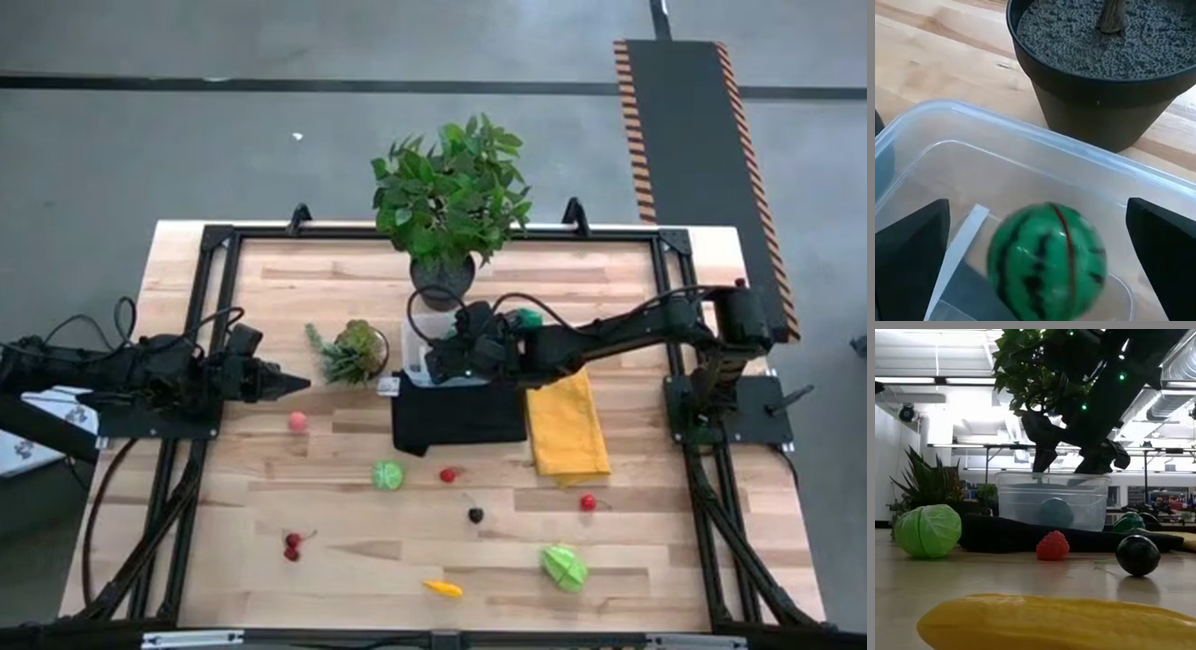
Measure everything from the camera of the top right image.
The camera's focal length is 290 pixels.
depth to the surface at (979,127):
6 inches
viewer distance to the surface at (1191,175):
9 inches
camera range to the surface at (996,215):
8 inches
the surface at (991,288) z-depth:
7 inches
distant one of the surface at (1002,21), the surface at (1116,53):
the surface at (1002,21)
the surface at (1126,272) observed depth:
7 inches
